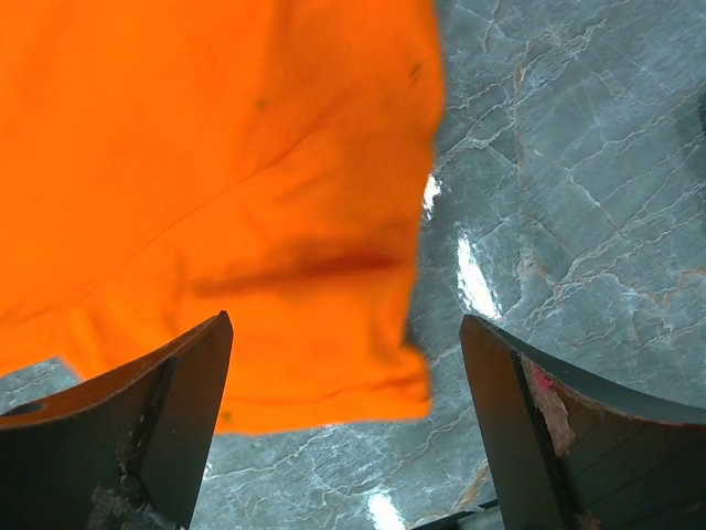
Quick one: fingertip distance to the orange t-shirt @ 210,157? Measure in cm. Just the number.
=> 10.2
